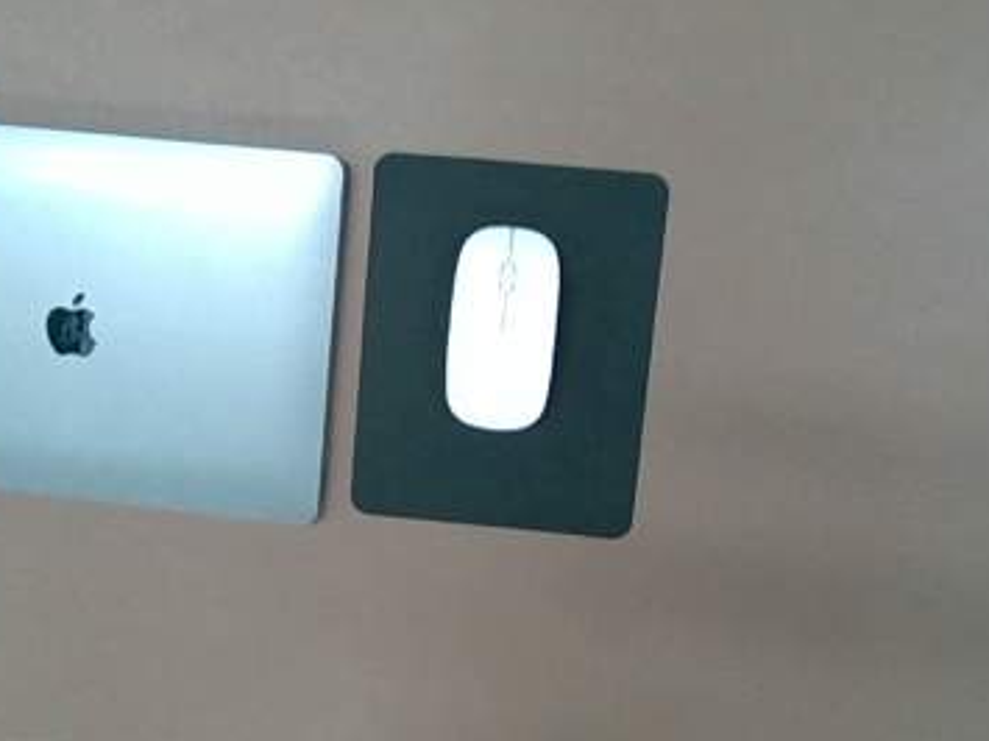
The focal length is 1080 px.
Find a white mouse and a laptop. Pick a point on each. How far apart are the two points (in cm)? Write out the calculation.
White mouse: pixel (511, 277), depth ≈ 59.6 cm
Laptop: pixel (65, 313), depth ≈ 61.7 cm
Offset across the image ≈ 25.5 cm
Depth offset = 61.7 − 59.6 = 2.1 cm
Total distance = √(offset across the image² + depth offset²) = √(25.5² + 2.1²) = 25.6 cm
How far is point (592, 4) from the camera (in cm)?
58.4
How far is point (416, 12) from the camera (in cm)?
58.9
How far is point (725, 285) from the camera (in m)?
0.603
